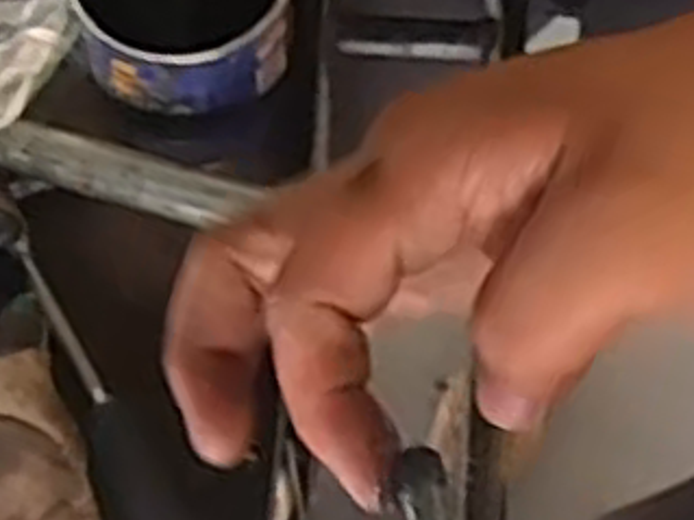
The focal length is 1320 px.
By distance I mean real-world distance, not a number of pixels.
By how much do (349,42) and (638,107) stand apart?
17.01 inches

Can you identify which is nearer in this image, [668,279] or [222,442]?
[668,279]

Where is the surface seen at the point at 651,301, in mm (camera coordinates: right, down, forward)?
(55, 8, 246)

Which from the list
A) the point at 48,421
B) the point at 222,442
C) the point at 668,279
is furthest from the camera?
the point at 48,421

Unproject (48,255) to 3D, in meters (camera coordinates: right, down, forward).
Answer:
(-0.144, -0.003, 0.634)

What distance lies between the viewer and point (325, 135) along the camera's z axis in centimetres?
70.8

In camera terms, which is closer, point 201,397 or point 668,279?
point 668,279

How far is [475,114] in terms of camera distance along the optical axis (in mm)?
262

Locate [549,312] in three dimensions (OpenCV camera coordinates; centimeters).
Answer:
(3.7, 1.0, 24.7)

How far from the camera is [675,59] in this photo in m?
0.275

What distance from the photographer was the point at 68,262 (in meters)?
0.635

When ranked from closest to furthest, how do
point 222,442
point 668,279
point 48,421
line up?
point 668,279, point 222,442, point 48,421

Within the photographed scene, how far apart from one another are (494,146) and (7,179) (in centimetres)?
40.9

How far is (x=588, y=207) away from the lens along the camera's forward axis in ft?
0.794

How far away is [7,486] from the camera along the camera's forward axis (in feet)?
1.756

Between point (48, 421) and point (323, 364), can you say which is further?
point (48, 421)

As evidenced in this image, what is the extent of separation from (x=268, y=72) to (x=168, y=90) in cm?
5.1

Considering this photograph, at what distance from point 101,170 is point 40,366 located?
0.316ft

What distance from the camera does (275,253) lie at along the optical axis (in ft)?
0.974

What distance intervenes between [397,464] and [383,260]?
0.133ft

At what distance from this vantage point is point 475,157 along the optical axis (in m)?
0.259

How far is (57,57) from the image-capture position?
24.67 inches

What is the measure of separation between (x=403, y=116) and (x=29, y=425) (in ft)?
1.066
